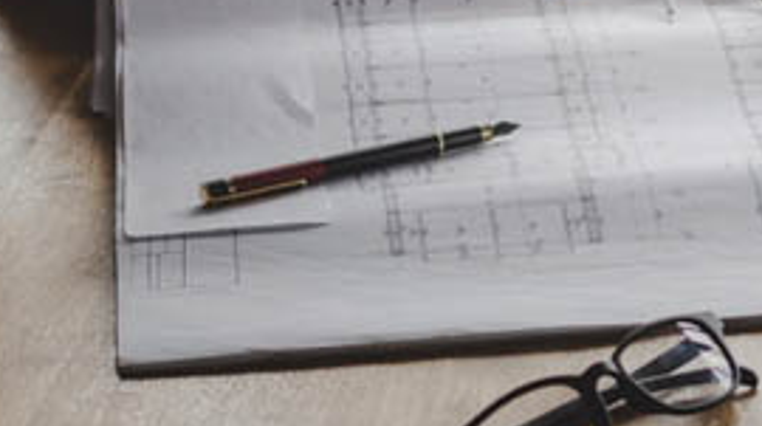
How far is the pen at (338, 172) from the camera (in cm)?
103.0
